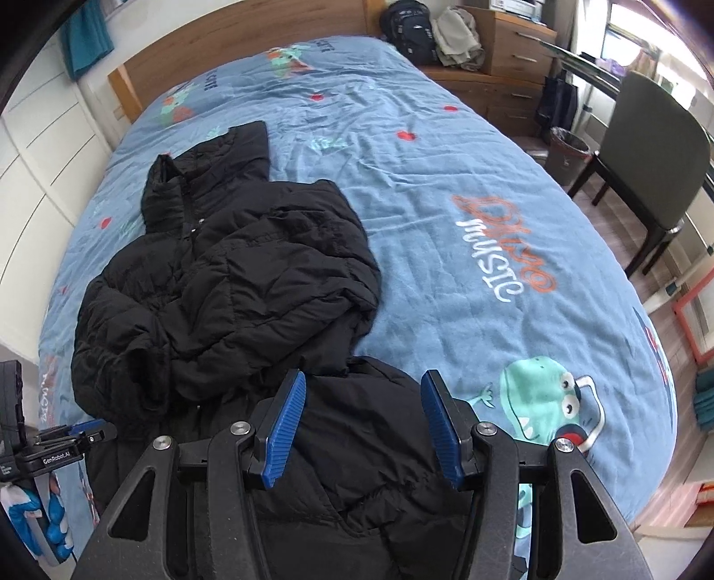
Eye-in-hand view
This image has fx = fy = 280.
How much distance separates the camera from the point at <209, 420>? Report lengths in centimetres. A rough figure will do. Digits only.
24
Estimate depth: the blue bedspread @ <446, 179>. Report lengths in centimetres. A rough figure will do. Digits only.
43
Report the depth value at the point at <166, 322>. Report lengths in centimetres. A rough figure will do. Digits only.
27
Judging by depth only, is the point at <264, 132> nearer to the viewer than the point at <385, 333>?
No
